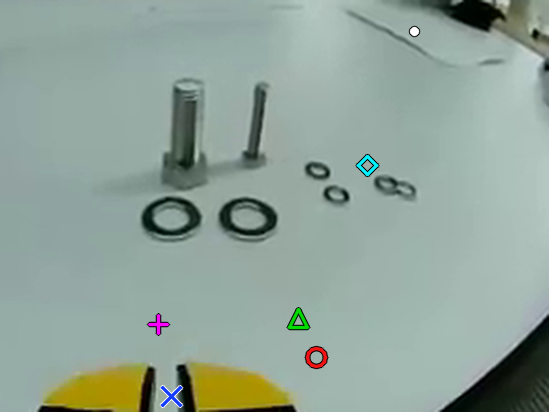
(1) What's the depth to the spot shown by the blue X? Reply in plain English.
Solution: Somewhere near 0.176 meters.
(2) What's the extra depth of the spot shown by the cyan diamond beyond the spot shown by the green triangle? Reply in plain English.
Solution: 0.116 meters farther.
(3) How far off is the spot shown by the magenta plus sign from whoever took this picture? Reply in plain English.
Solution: I'd estimate 0.202 meters.
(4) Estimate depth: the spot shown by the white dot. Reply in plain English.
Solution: 0.670 meters.
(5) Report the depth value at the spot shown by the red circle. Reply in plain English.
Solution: I'd say 0.204 meters.
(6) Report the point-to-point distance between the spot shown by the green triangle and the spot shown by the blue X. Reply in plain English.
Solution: Straight line: 0.076 meters.
